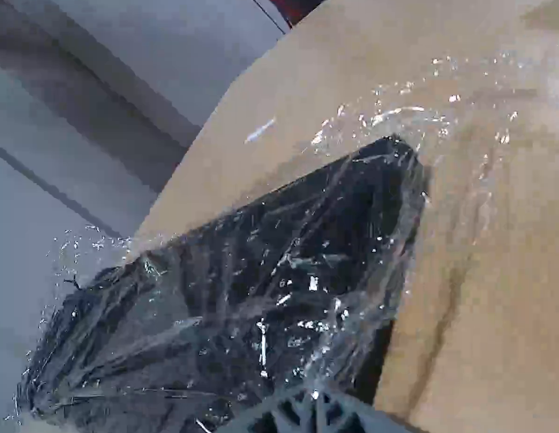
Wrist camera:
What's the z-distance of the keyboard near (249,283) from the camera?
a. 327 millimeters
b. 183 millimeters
b
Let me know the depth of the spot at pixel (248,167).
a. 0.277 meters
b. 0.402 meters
b
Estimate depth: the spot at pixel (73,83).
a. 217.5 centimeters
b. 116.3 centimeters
a
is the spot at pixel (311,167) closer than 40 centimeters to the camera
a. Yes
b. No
a
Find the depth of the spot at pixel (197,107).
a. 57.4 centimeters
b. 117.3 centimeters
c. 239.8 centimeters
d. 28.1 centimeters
c
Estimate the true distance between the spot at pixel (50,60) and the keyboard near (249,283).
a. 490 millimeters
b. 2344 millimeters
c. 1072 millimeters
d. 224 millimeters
b
